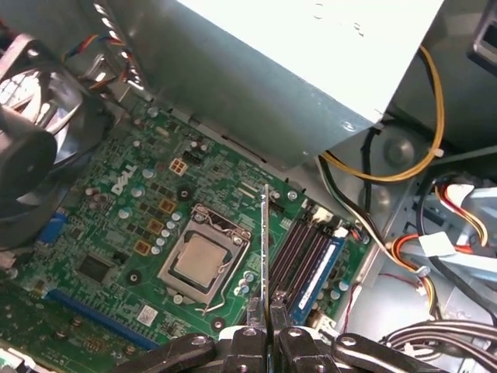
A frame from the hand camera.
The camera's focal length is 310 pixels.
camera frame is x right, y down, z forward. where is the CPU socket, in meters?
(-0.028, 0.044, 0.241)
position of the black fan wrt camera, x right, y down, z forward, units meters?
(-0.100, -0.036, 0.158)
